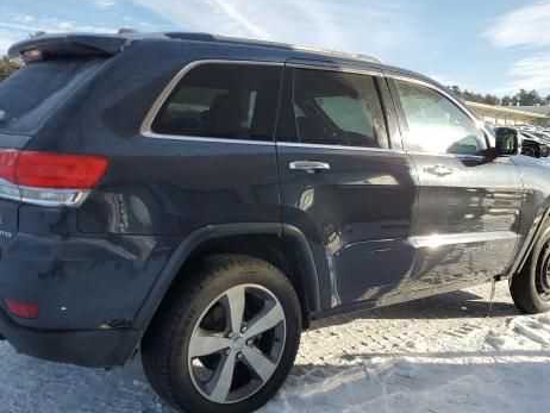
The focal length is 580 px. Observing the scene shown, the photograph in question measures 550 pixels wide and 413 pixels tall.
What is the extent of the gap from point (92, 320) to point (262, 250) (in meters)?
0.96

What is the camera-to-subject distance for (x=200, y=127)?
2782 millimetres

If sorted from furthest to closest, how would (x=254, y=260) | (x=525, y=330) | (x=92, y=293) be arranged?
1. (x=525, y=330)
2. (x=254, y=260)
3. (x=92, y=293)

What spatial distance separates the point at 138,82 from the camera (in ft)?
8.73

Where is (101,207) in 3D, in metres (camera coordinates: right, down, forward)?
(-0.72, 0.01, 2.43)

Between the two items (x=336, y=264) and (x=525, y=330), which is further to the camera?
(x=525, y=330)

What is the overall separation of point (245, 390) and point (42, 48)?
6.69 feet

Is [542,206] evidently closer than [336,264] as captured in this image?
No

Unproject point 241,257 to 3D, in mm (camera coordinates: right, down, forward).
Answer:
(-168, 253, 2873)

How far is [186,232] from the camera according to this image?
2.62 meters

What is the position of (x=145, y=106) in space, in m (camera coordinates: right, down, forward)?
(-0.58, -0.45, 2.64)

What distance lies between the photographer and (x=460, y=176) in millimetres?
3912

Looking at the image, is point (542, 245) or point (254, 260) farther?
point (542, 245)

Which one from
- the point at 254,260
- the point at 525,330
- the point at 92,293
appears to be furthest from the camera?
the point at 525,330

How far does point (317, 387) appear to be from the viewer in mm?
3297

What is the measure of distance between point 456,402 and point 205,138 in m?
1.95

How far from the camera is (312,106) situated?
323 centimetres

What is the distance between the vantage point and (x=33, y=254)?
2.38 metres

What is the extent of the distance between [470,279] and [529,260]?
0.85 meters

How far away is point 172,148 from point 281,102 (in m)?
0.75

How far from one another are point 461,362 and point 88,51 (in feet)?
9.42

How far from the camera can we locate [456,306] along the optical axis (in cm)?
507

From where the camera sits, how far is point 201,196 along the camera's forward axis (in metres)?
2.66
